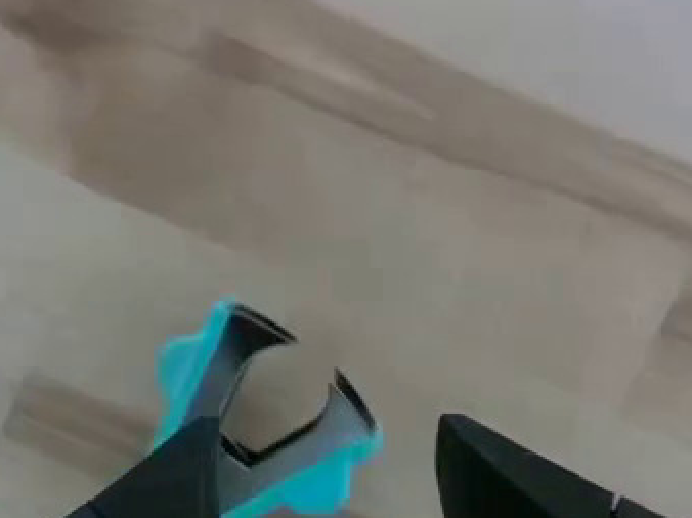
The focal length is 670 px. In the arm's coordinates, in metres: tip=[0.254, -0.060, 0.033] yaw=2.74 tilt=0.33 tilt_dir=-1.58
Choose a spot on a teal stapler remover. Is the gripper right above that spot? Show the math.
Teal stapler remover: at (299, 457)
Where the gripper would land: (350, 425)
Gap right in the picture ≈ -0.011 m
Gap up in the picture ≈ -0.007 m
Picture right, in the arm's axes = (cos(yaw), sin(yaw)) = (cos(2.74), sin(2.74)) = (-0.920, 0.391)
Picture up, in the arm's axes = (-sin(yaw), cos(yaw)) = (-0.391, -0.920)
Move = gap right × picture right + gap up × picture up = -0.011 × (-0.920, 0.391) + (-0.007) × (-0.391, -0.920) = (0.013, 0.002) m
Target = tip + move = (0.254, -0.060) + (0.013, 0.002) = (0.267, -0.058) m
Distance to move = √(0.013² + 0.002²) = 0.013 m
Lined up (within 0.02 m)? 0.013 < 0.02, so yes
